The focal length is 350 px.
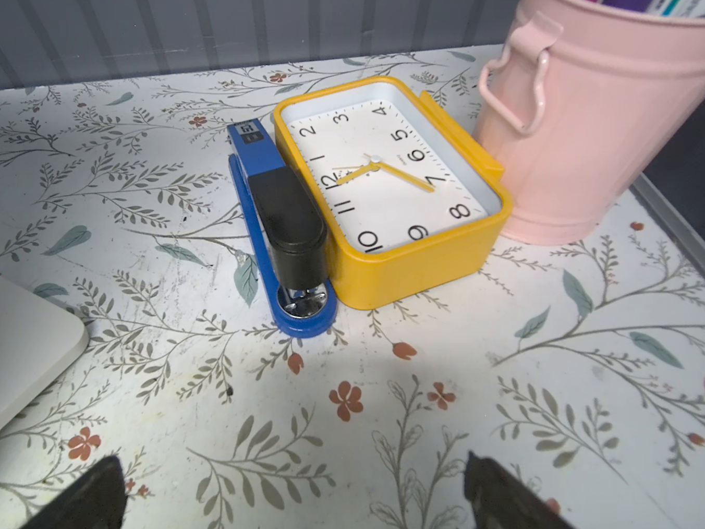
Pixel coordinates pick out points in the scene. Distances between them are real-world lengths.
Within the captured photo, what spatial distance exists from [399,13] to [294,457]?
41.9 cm

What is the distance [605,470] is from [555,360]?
47 mm

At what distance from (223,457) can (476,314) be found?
5.86 inches

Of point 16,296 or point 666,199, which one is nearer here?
point 16,296

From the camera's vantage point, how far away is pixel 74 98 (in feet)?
1.014

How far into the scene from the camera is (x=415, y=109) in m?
0.252

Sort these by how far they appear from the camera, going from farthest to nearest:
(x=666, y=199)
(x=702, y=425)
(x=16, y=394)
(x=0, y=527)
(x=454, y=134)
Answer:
(x=666, y=199)
(x=454, y=134)
(x=702, y=425)
(x=16, y=394)
(x=0, y=527)

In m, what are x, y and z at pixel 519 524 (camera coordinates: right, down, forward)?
(0.035, 0.052, 0.079)

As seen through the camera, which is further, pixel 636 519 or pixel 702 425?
pixel 702 425

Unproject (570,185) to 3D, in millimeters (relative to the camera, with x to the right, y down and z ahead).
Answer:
(119, -40, 219)

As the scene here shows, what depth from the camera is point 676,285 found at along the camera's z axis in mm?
228

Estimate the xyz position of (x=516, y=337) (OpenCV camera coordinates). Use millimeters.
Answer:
(85, 37, 200)

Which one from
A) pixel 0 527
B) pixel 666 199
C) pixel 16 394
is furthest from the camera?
pixel 666 199

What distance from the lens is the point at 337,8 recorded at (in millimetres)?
382

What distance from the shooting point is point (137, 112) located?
0.300 metres

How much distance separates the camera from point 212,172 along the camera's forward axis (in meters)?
0.260

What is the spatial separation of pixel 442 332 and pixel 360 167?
10.3cm

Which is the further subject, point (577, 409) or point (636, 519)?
point (577, 409)

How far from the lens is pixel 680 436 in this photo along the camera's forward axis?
17.8 centimetres

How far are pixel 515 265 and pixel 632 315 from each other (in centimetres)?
6.0

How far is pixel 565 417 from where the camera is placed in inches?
7.00

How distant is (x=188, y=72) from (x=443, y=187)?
11.93 inches

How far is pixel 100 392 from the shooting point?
160mm
